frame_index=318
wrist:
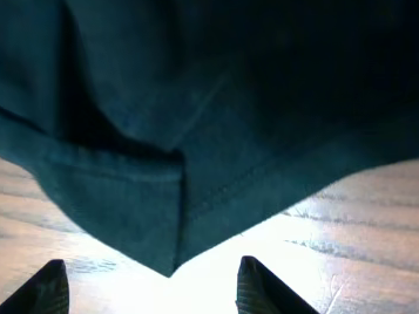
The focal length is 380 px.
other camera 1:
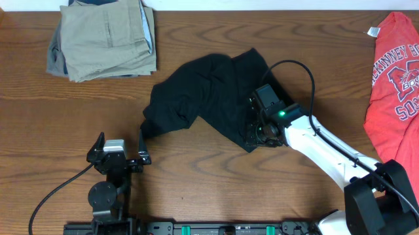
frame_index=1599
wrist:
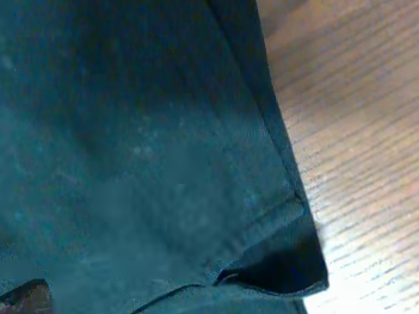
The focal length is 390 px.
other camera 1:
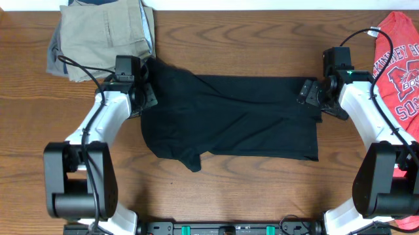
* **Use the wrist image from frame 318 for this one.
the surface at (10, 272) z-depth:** 6.4 inches
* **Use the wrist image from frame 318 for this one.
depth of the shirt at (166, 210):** 5.1 inches
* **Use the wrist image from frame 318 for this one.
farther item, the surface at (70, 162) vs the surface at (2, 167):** the surface at (2, 167)
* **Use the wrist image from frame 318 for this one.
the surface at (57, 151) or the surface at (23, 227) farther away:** the surface at (23, 227)
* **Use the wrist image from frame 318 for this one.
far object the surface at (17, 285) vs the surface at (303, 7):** the surface at (17, 285)
